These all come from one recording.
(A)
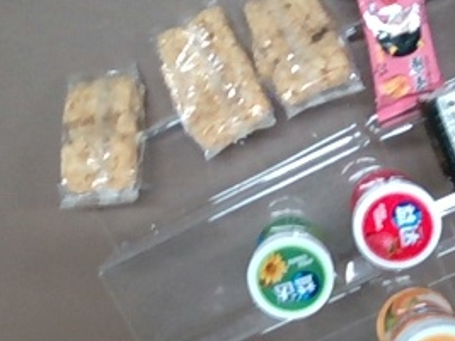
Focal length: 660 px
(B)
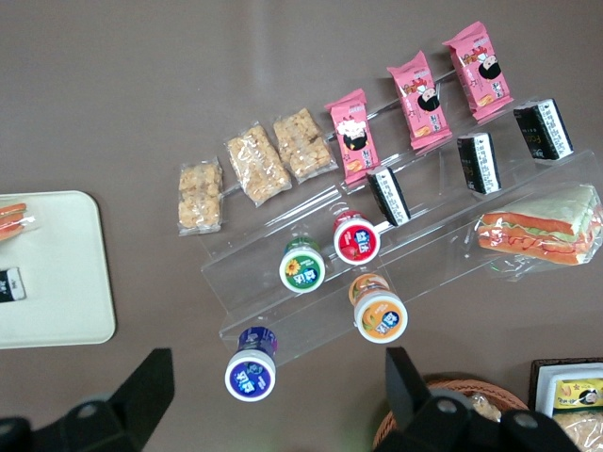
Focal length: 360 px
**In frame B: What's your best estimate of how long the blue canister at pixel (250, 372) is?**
0.090 m

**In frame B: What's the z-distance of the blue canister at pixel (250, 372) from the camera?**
0.396 m

